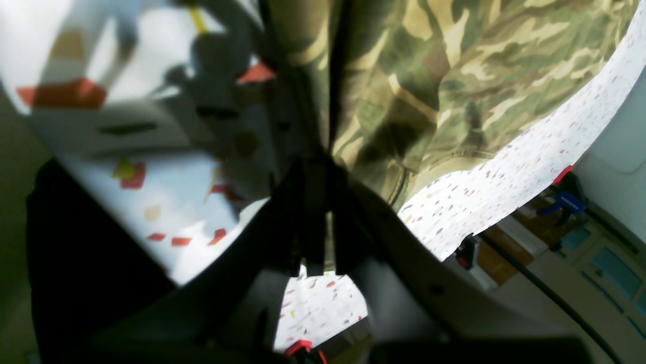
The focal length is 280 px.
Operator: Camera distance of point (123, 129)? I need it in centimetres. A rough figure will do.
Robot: 10 centimetres, roughly.
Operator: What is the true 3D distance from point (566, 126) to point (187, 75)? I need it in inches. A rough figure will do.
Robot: Close to 21 inches.
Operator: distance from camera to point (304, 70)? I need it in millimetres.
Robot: Around 97 millimetres.
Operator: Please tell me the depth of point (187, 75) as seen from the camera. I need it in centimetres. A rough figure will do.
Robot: The camera is 9 centimetres from point (187, 75).
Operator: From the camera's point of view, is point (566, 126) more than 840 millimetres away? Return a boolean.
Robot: false
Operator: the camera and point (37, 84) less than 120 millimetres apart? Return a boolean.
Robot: true
